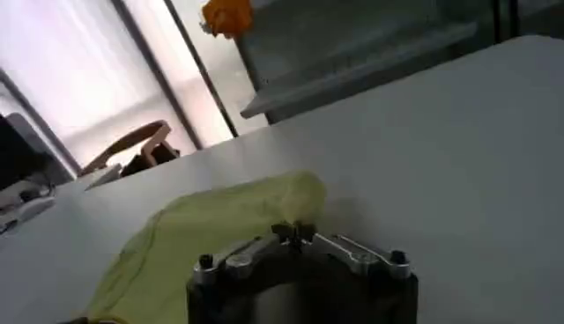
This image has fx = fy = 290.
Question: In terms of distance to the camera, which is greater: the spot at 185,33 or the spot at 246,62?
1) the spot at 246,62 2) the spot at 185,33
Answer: 1)

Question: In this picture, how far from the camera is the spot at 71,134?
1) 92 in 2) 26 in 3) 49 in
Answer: 1)

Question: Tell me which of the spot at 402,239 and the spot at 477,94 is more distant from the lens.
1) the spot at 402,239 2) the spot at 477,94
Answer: 2)

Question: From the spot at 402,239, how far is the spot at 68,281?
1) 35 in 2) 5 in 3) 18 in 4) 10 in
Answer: 3)

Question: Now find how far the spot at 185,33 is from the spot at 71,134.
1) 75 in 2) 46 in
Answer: 1)

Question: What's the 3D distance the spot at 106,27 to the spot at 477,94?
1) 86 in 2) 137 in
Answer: 1)

